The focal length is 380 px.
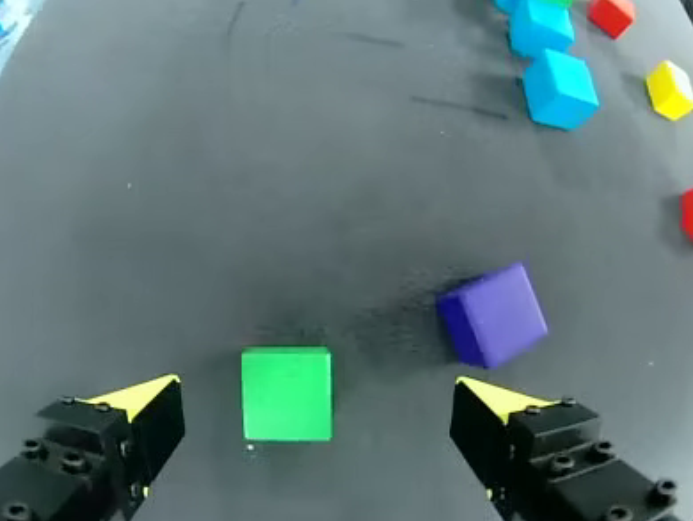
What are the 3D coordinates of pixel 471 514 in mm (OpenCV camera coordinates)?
(62, 121, 142)

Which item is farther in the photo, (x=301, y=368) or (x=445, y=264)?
(x=445, y=264)

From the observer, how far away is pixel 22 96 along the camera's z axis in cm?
15.5

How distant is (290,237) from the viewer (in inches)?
6.13

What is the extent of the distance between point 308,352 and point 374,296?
0.04 m

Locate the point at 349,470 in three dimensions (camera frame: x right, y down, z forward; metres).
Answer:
(0.003, 0.089, 0.142)

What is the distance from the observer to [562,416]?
0.07 meters

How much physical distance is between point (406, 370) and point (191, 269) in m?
0.10

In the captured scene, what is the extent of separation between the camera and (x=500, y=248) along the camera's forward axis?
163mm

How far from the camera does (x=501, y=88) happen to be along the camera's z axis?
17.9 centimetres

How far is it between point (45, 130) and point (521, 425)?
252 millimetres

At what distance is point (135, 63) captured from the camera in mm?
164

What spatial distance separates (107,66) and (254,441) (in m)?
0.21

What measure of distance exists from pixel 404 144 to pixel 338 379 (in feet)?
0.36

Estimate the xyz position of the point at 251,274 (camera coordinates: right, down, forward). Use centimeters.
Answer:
(-3.9, 0.6, 15.2)

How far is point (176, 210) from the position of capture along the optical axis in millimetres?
153

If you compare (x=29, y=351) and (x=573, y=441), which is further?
(x=29, y=351)

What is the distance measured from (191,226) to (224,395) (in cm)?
7.4

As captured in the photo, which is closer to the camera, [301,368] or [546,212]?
[301,368]

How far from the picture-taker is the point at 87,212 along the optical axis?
0.15 m

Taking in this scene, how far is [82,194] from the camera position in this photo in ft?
0.49

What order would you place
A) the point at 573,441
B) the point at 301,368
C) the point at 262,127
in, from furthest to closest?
the point at 262,127 → the point at 301,368 → the point at 573,441

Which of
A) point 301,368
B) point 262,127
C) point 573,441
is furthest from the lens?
point 262,127
